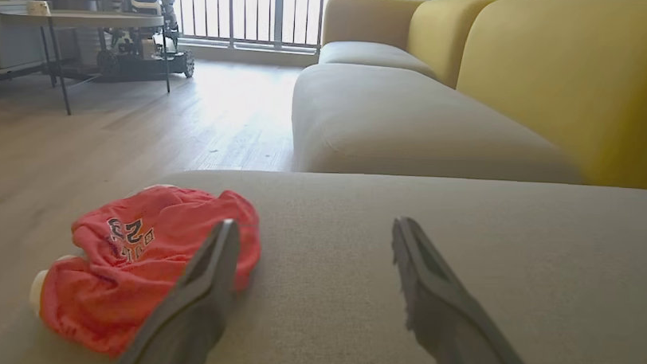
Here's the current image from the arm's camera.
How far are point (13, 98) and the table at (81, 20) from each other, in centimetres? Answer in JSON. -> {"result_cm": 72.7}
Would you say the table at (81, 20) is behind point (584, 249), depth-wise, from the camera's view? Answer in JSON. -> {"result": true}
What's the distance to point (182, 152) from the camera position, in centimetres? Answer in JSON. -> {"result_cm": 160.5}
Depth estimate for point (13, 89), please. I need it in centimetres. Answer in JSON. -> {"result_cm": 232.6}
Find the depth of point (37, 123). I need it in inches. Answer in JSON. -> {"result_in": 70.4}
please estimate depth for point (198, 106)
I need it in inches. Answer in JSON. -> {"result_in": 89.6}
